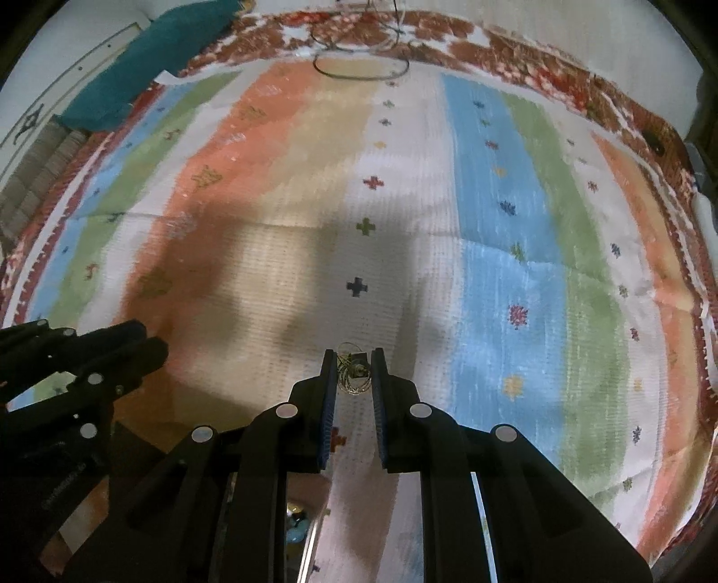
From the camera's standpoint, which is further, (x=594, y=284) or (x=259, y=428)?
(x=594, y=284)

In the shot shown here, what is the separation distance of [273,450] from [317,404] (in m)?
0.025

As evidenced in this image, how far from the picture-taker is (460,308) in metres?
0.203

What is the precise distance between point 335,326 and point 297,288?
0.043 metres

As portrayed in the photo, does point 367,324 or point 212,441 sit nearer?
point 212,441

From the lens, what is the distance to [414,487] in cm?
15.2

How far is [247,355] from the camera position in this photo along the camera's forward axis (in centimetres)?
19.3

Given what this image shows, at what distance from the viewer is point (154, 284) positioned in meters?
0.209

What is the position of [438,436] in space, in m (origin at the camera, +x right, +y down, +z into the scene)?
(0.022, 0.039, 0.066)

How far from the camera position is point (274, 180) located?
0.257m

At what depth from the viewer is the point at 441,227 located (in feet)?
0.762

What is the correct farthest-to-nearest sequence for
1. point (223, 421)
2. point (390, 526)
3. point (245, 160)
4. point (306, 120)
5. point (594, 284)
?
point (306, 120) > point (245, 160) > point (594, 284) > point (223, 421) > point (390, 526)

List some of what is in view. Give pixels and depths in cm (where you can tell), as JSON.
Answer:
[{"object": "tangled chain", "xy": [355, 375]}, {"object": "striped cloth", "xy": [494, 269], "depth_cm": 21.6}]

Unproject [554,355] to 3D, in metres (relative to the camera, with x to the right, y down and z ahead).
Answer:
(0.170, 0.054, 0.190)

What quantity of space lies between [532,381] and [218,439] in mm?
219

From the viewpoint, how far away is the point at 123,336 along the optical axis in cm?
10.4

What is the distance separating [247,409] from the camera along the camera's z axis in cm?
17.8

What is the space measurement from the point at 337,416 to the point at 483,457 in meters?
0.132
